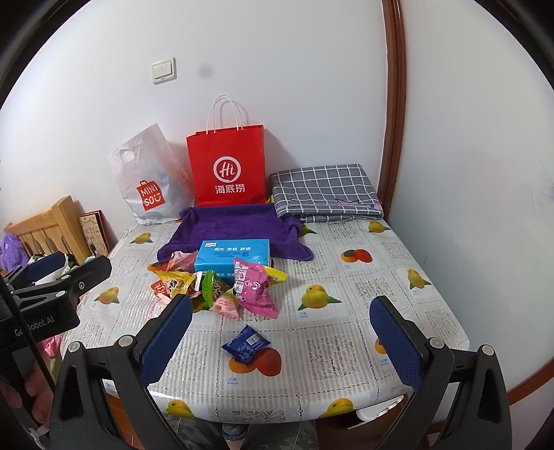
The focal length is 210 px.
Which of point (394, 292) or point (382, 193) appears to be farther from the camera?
point (382, 193)

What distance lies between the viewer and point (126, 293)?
40.0cm

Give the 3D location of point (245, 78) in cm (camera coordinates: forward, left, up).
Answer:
(54.7, 11.7, 50.7)

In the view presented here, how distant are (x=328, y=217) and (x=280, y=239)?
169 mm

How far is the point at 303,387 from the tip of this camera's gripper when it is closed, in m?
0.234

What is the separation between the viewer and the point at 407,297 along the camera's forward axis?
0.380 metres

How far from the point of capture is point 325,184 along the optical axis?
2.353 ft

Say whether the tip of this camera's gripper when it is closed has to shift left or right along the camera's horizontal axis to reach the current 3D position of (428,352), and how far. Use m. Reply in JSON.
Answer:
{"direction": "right", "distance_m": 0.055}

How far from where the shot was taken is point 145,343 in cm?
6.3

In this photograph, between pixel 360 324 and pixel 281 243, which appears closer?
pixel 360 324

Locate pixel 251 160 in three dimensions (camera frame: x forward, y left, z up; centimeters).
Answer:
(60.2, 8.9, 22.4)

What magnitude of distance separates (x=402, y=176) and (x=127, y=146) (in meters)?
0.930

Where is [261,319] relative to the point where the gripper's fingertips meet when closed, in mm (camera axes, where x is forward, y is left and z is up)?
(237, 37, -116)

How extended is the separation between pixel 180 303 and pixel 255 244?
366mm

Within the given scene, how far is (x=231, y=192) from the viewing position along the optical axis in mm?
657

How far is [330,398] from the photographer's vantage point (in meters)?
0.241

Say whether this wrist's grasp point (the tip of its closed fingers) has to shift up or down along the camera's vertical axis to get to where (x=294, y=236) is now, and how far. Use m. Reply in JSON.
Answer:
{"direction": "up", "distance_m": 0.035}

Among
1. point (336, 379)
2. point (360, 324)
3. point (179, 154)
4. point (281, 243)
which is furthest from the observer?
point (179, 154)

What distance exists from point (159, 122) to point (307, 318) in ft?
2.503

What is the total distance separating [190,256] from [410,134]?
77.8 cm

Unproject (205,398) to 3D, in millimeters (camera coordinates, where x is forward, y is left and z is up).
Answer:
(237, 115, -247)

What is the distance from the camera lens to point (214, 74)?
524 millimetres

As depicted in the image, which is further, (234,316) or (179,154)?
(179,154)

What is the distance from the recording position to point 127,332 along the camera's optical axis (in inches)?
12.38

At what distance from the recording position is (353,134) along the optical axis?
2.252 ft

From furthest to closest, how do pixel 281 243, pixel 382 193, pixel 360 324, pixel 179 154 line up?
1. pixel 382 193
2. pixel 179 154
3. pixel 281 243
4. pixel 360 324

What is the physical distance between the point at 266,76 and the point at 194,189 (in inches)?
18.04
